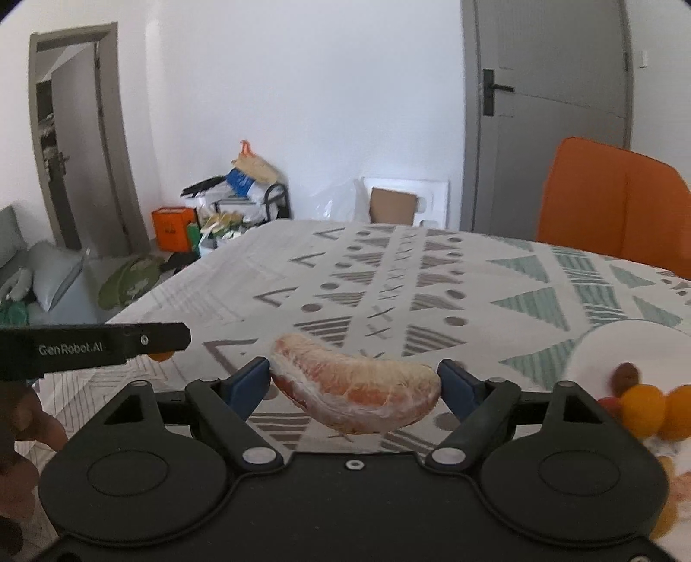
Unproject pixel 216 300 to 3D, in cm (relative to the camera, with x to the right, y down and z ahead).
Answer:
(-14.8, 1.5, 32.3)

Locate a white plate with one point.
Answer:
(604,346)

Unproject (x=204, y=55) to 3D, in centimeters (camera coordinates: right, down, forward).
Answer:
(-99.1, -152.0, 154.3)

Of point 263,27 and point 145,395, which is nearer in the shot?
point 145,395

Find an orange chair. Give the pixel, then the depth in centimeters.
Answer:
[604,204], 52.2 centimeters

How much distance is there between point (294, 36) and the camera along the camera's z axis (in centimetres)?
136.8

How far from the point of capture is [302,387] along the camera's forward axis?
4.55 inches

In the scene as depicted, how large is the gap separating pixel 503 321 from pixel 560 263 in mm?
169

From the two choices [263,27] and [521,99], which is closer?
[521,99]

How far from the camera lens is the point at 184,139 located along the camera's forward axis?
1920 millimetres

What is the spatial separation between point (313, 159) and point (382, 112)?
481mm

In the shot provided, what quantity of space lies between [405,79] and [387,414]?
1654 mm

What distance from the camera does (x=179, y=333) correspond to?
0.183 metres

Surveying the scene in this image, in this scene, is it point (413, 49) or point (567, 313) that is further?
point (413, 49)

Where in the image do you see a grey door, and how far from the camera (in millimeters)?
(548, 108), 1157 millimeters

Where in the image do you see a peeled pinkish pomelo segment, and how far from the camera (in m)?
(355, 391), 0.108 m

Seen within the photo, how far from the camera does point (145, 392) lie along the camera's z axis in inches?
2.92

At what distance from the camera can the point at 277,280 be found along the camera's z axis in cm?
35.3

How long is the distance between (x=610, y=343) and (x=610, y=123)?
160.1cm

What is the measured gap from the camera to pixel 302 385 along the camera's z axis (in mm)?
115

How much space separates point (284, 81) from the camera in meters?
1.532

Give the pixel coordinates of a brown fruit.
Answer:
(626, 373)
